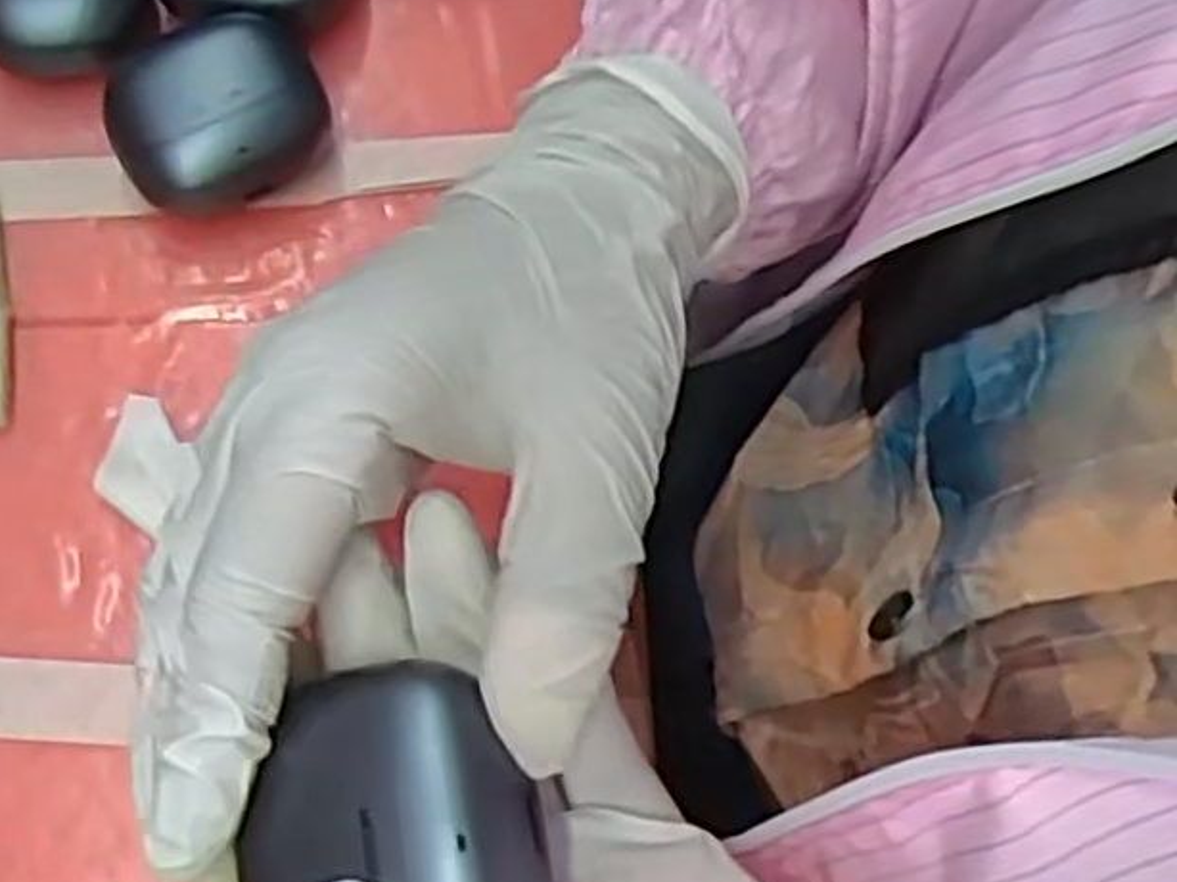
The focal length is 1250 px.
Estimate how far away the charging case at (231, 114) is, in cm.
33.8
